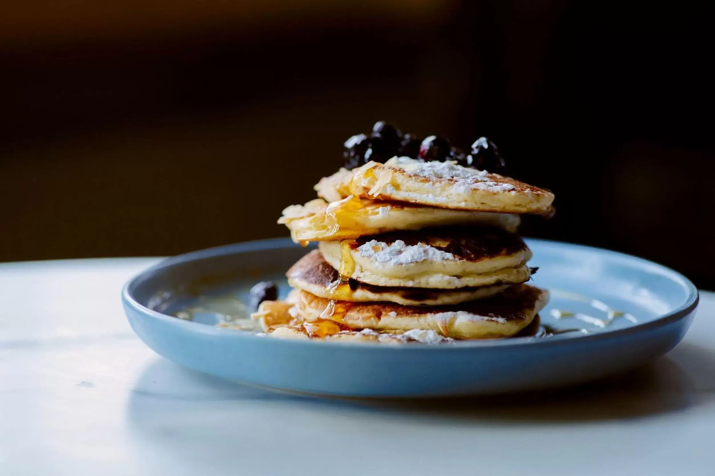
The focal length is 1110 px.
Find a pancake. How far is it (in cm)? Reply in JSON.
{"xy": [376, 336], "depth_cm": 49.7}
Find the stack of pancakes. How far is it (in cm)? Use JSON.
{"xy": [411, 258], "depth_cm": 49.7}
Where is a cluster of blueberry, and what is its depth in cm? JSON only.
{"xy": [418, 149], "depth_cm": 58.6}
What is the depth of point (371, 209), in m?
0.52
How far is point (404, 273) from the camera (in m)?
0.50
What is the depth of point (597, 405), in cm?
44.3
